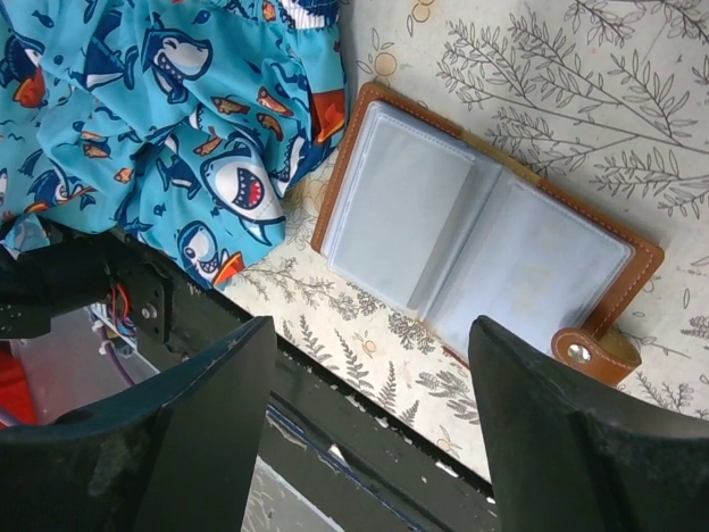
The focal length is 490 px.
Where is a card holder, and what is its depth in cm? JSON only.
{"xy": [457, 235], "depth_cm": 23.3}
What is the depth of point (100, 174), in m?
0.34
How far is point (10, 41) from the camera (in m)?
0.38
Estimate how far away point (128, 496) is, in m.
0.06
